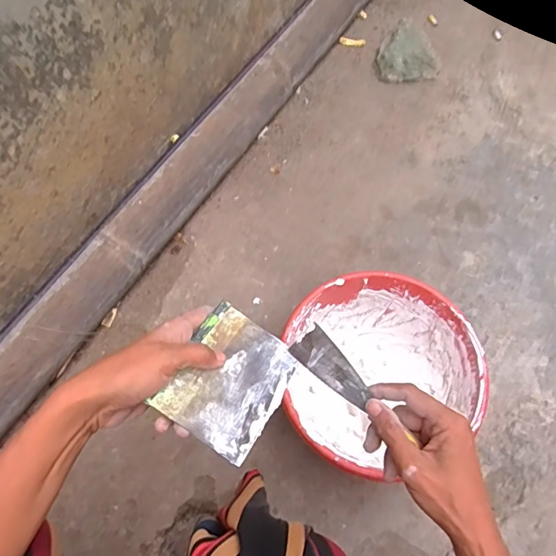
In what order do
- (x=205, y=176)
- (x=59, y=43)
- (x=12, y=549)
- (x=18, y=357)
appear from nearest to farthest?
(x=12, y=549) → (x=59, y=43) → (x=18, y=357) → (x=205, y=176)

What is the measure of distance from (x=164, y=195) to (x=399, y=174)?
410 millimetres

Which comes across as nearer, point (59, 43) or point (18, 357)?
point (59, 43)

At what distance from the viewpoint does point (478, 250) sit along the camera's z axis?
2.465ft

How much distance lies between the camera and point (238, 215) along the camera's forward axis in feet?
2.562

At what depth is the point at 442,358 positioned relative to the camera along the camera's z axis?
25.47 inches

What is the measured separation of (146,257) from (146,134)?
18.5 cm

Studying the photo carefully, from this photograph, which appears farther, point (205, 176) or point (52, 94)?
point (205, 176)

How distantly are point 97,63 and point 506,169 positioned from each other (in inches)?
26.87

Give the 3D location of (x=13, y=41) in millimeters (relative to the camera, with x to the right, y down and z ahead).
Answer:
(-251, -225, 434)

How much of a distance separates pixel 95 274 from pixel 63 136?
19.2 cm

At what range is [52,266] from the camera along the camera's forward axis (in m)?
0.653

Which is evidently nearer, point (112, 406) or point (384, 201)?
point (112, 406)

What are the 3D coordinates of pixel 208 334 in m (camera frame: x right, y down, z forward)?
(-0.060, 0.049, 0.393)

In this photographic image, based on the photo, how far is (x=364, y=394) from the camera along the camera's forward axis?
392 mm

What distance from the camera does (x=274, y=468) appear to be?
62.4 cm

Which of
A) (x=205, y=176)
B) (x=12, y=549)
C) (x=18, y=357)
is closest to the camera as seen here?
(x=12, y=549)

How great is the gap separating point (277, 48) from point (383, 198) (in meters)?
0.332

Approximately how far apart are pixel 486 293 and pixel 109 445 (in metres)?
0.607

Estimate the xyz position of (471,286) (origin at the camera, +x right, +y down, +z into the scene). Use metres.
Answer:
(0.307, 0.014, 0.725)

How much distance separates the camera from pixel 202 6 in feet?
2.111

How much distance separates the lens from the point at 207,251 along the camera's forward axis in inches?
29.48

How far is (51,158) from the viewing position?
54.6cm
